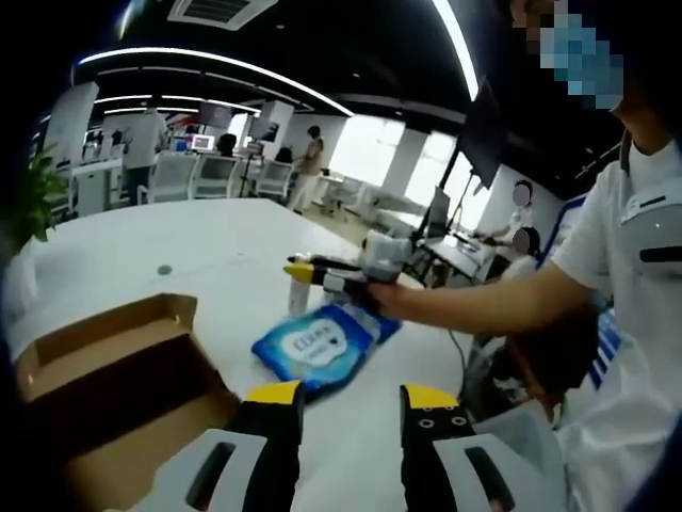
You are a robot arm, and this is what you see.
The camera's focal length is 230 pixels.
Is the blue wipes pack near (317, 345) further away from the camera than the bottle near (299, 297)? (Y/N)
N.
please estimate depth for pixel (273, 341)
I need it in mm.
It's roughly 301 millimetres from the lens.
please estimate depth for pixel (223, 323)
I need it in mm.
It's 334 millimetres away.
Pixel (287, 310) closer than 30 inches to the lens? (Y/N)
Y.
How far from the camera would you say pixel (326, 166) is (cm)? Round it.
Somewhere near 510 centimetres.
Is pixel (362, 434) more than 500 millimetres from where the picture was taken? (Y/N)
N.
